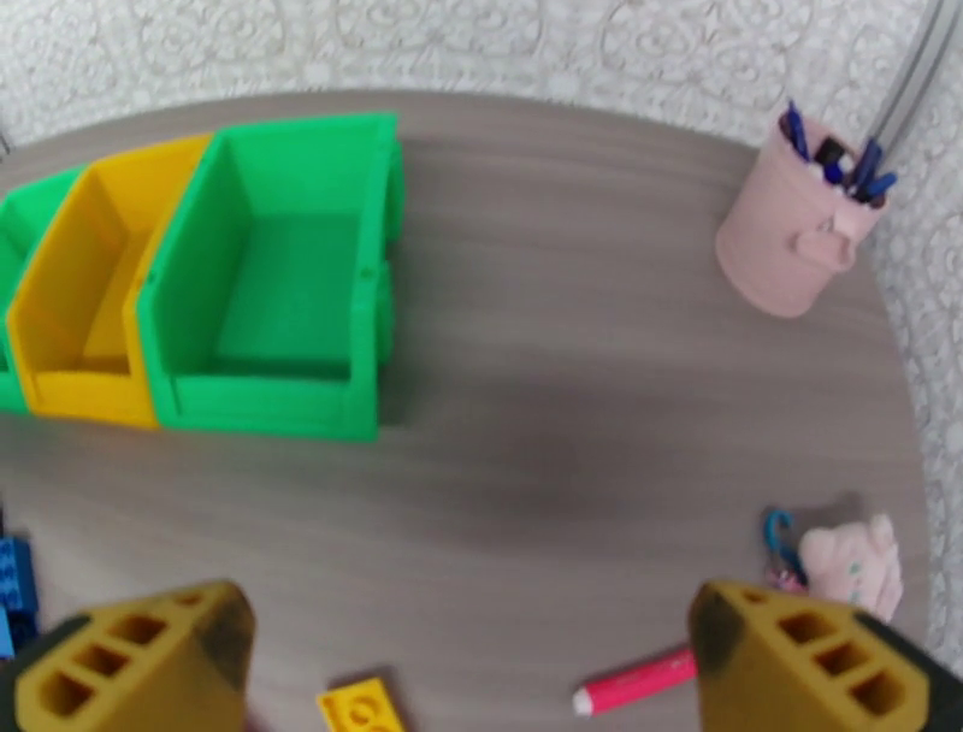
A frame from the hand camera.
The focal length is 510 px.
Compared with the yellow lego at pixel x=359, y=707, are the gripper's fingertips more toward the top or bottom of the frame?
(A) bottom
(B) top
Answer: B
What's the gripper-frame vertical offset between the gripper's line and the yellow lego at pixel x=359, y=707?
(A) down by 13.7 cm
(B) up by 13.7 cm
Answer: A
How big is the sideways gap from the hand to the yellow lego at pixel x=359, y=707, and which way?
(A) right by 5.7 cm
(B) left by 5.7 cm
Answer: B
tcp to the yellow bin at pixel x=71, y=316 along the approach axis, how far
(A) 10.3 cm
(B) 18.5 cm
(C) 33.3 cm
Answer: B
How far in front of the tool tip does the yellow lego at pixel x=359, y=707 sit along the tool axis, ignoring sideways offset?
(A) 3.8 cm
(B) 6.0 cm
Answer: A
